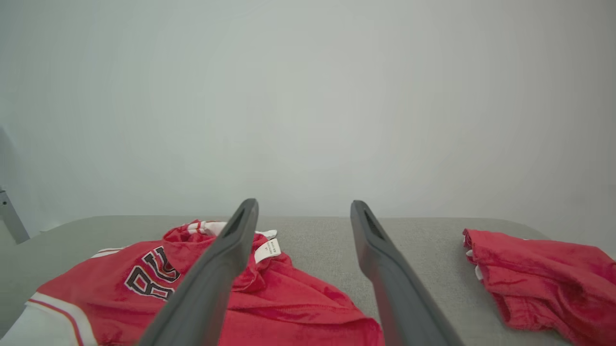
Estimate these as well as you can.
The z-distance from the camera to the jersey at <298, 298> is 9.7 in.
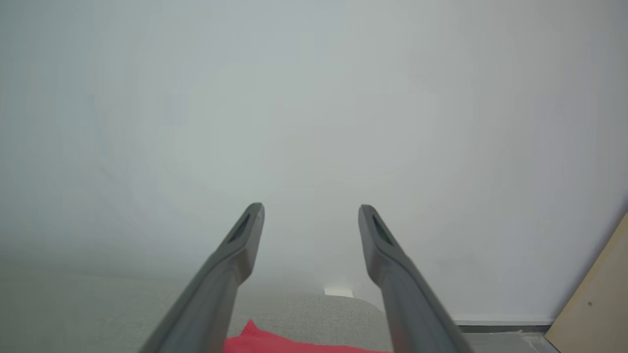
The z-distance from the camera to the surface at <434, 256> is 24.6 in.
